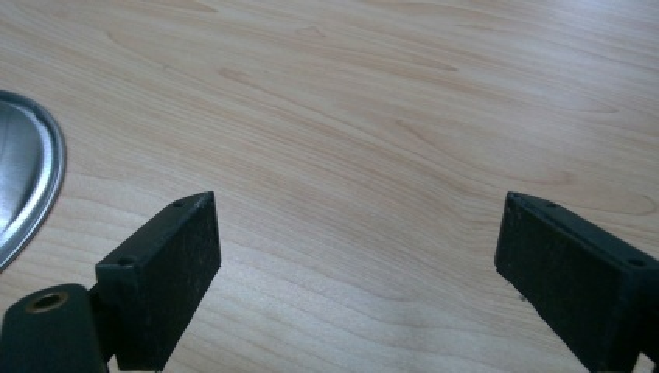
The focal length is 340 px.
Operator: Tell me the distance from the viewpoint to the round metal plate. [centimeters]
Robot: 18.2
